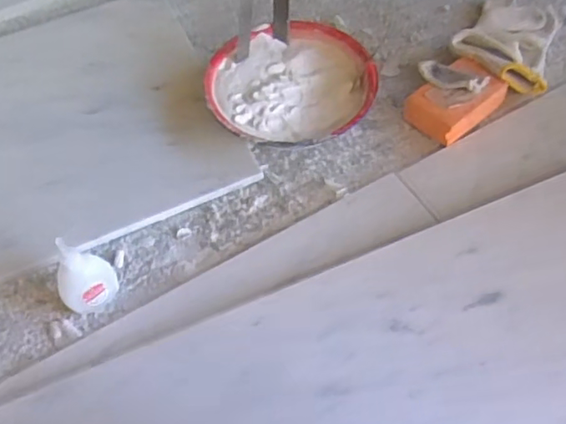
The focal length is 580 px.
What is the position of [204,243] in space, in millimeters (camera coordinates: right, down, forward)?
(-70, 28, 526)

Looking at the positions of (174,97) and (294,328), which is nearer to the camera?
(294,328)

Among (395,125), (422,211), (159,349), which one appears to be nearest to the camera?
(159,349)

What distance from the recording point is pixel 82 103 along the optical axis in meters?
0.591

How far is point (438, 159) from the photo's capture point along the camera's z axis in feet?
1.829

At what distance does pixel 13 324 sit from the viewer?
49.1cm

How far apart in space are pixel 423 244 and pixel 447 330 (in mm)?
76

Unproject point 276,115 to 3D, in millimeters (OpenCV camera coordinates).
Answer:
(-6, -92, 554)

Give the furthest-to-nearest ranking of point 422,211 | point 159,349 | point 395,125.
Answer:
point 395,125
point 422,211
point 159,349

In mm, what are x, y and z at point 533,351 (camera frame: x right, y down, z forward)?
(191, 106, 444)

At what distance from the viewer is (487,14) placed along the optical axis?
65.5 centimetres

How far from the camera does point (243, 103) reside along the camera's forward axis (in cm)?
55.6

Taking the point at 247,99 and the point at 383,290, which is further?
the point at 247,99

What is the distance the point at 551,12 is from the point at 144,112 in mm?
469

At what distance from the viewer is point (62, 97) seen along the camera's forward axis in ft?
1.951

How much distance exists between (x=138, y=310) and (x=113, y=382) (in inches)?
2.52

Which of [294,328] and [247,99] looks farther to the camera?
[247,99]

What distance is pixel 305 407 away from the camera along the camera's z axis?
427 mm

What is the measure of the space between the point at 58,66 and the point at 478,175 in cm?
45.0

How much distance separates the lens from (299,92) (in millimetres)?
574

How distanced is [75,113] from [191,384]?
30.3cm

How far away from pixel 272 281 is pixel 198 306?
0.213 feet

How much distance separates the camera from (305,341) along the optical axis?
1.496ft
